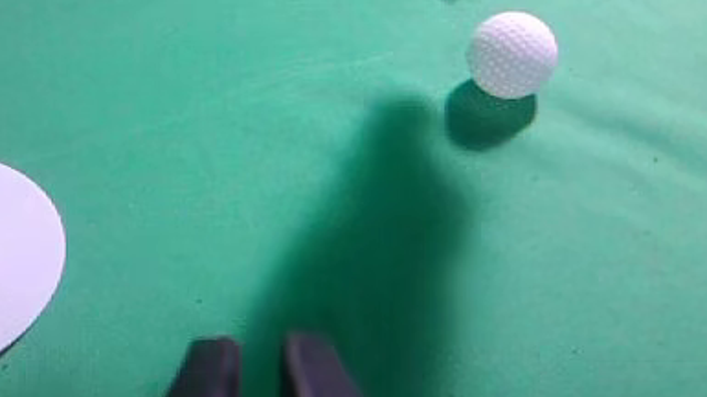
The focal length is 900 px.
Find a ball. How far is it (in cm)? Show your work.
Pixel: (513, 52)
Endpoints: (469, 55), (557, 55)
Apparent size = 557 - 469 = 88 px
Actual size: about 3.8 cm
Distance = focal length * actual size / apparent size = 900 * 3.8 / 88 = 38.9 cm
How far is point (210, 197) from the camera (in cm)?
40.8
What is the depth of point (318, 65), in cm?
45.9
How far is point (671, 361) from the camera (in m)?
0.34
